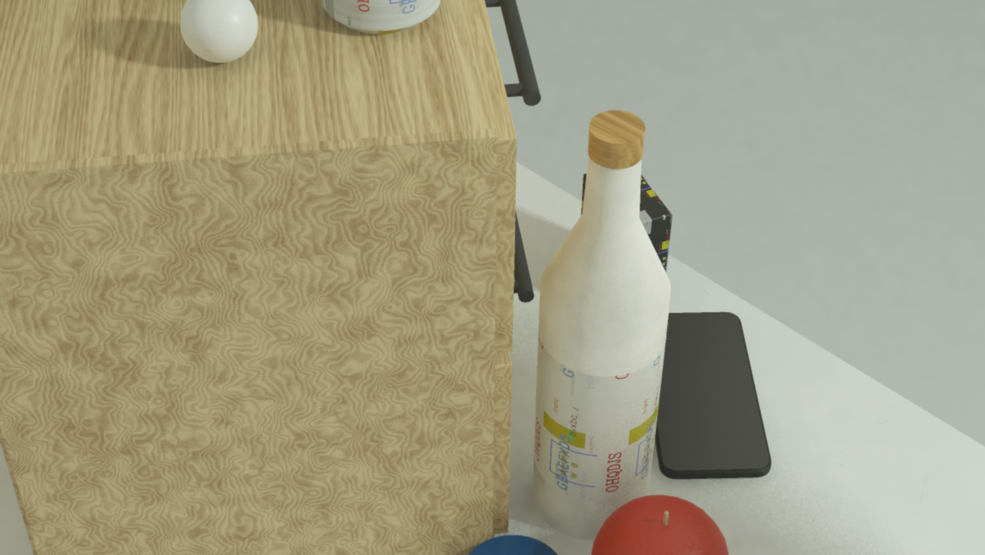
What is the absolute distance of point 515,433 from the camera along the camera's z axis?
3.580ft

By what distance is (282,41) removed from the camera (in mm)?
853

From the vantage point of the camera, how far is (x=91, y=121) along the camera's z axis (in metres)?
0.80

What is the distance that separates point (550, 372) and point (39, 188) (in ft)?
1.05

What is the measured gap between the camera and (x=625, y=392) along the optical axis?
3.067 ft

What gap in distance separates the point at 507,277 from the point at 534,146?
1561 mm

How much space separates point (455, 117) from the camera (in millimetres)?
803

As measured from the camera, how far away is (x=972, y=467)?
107.1cm

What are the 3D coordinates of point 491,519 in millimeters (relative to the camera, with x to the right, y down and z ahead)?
(-1, 150, 988)

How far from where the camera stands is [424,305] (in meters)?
0.86

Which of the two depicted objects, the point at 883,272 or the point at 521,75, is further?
the point at 883,272

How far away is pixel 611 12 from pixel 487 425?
1.85m

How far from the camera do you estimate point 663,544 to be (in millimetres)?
926

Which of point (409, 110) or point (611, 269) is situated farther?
point (611, 269)

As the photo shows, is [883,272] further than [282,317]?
Yes

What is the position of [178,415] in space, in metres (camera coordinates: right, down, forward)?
(-0.176, 0.077, 0.892)

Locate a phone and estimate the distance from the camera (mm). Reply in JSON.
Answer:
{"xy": [709, 401], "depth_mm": 1103}

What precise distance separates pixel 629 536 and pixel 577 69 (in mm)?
1706
